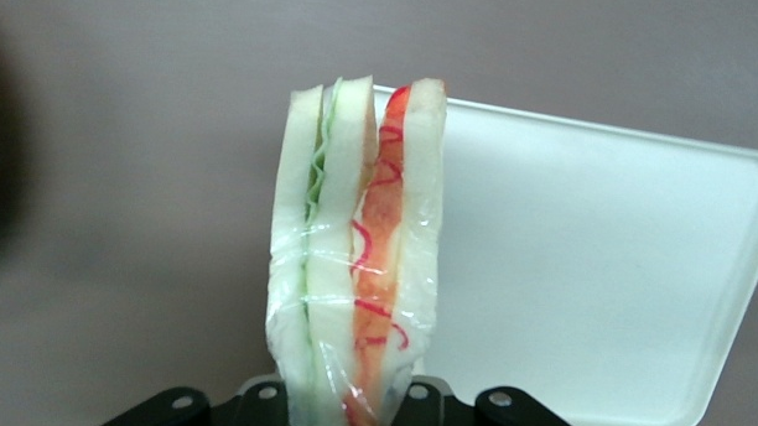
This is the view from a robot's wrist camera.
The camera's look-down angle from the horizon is 73°.
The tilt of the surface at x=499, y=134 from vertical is 90°.
